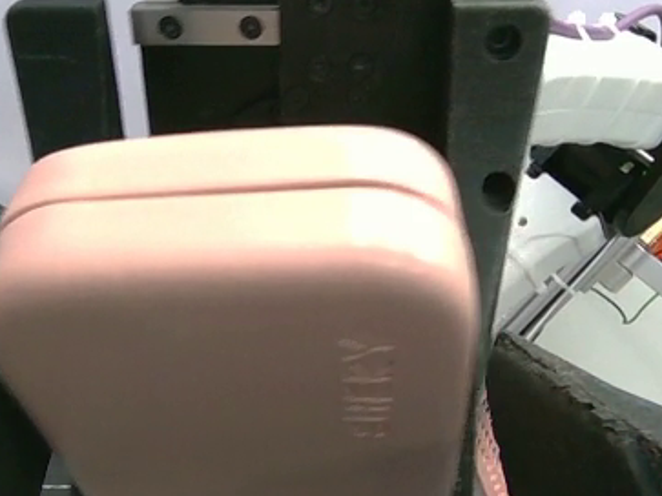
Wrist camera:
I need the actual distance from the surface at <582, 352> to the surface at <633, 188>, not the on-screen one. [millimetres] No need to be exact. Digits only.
2529
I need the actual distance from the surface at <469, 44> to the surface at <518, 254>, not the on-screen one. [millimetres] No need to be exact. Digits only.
361
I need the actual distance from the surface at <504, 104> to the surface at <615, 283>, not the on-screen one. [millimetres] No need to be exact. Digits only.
749
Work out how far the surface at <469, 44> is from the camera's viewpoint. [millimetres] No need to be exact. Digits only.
158
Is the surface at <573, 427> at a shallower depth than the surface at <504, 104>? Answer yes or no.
yes
